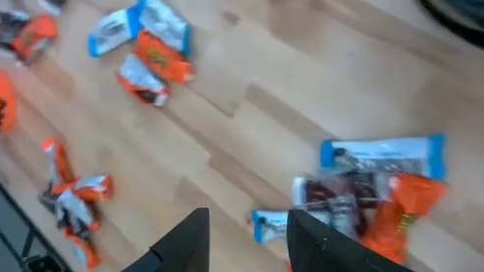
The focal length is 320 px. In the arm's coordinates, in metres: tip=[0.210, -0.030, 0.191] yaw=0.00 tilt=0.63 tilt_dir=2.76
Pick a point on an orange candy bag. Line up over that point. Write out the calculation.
Orange candy bag: pixel (418, 192)
Going straight down, the gripper lands at: (368, 169)
Gap right in the picture: about 0.036 m
Gap up in the picture: about -0.014 m
Picture right, in the arm's axes = (cos(yaw), sin(yaw)) = (cos(0.00), sin(0.00)) = (1.000, 0.000)
Picture up, in the arm's axes = (-sin(yaw), cos(yaw)) = (0.000, 1.000)
Move = gap right * picture right + gap up * picture up = 0.036 * (1.000, 0.000) + (-0.014) * (0.000, 1.000) = (0.036, -0.014) m
New position = tip + move = (0.210, -0.030) + (0.036, -0.014) = (0.246, -0.044) m
Length of the move = sqrt(0.036^2 + (-0.014)^2) = 0.039 m
Lined up before moving (within 0.02 m)? 0.039 >= 0.02, so no
